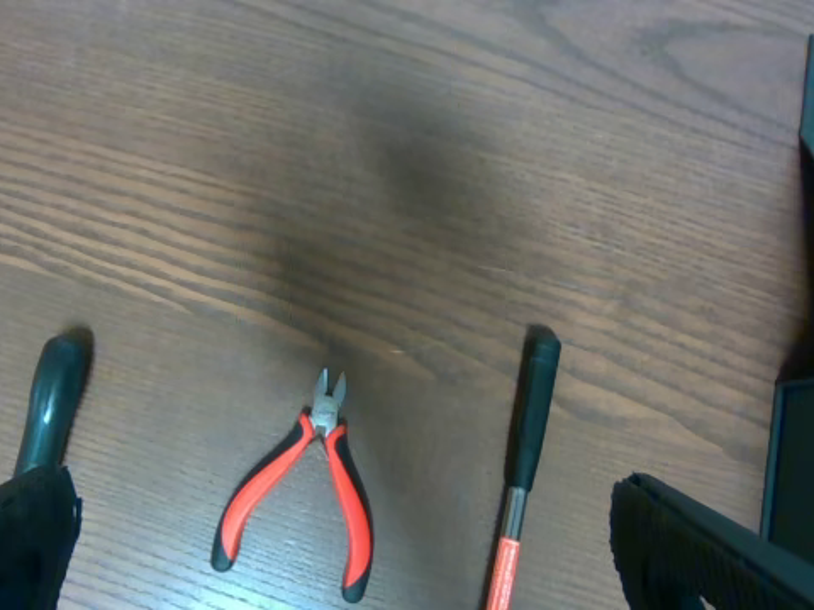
[INFO] the curved black-and-red handle located at 268,471 offset left or right: 0.038 meters left.
[INFO] jaw tip to the black handle located at 61,371 distance: 0.220 meters.
[INFO] the curved black-and-red handle located at 268,471 depth from viewpoint: 0.269 meters.
